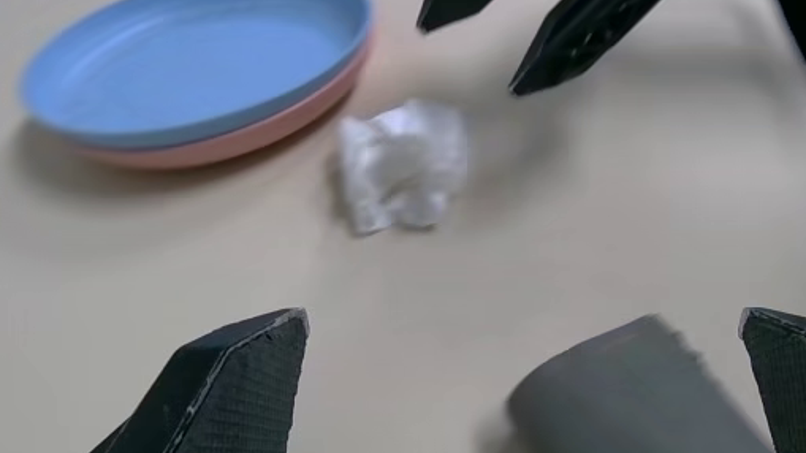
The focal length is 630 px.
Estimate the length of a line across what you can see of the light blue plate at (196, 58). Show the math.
True size: about 19.0 cm
Edge pixels: (28, 110), (369, 5)
Apparent size = sqrt((369 - 28)^2 + (110 - 5)^2) = 357 px
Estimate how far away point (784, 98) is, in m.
0.306
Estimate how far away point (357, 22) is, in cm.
37.3
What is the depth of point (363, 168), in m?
0.273
